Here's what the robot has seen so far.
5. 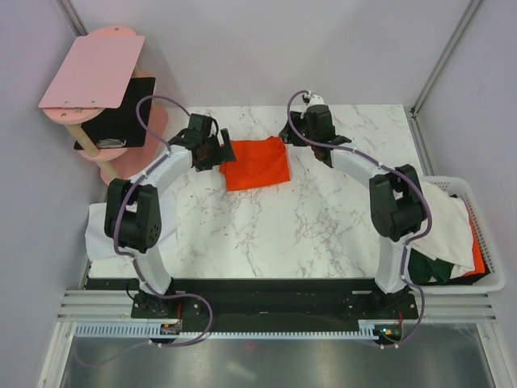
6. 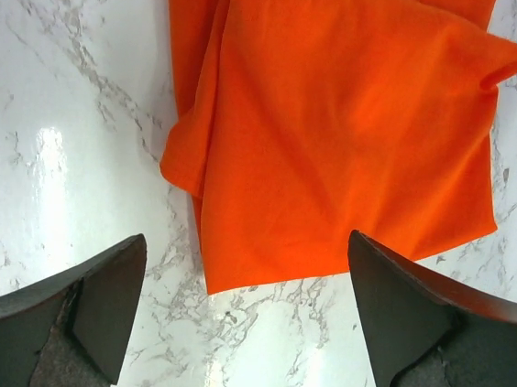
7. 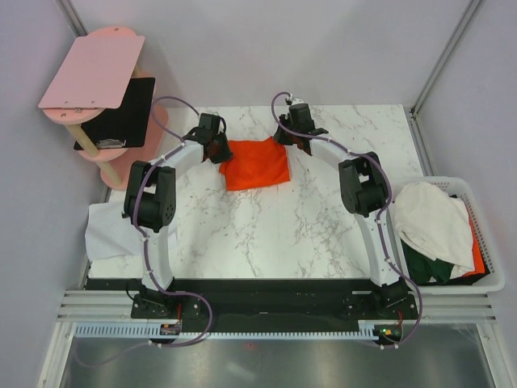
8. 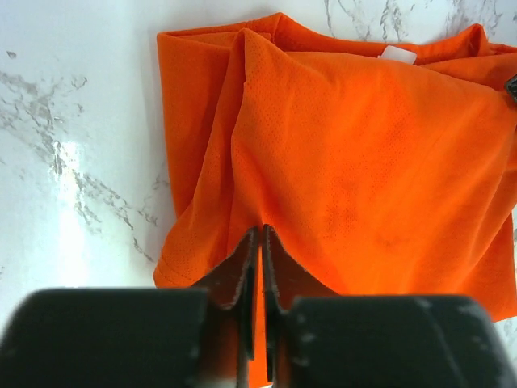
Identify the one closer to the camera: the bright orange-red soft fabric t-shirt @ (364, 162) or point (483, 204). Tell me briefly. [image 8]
The bright orange-red soft fabric t-shirt @ (364, 162), it seems.

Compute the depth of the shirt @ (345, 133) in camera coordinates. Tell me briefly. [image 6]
I'd estimate 22.2 cm.

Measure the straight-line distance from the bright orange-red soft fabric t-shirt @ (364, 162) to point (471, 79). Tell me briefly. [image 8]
Looks like 10.2 cm.

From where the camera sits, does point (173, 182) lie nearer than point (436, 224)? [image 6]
Yes

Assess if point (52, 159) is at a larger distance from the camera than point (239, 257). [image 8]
Yes

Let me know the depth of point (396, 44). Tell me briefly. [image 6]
21.4 cm from the camera.

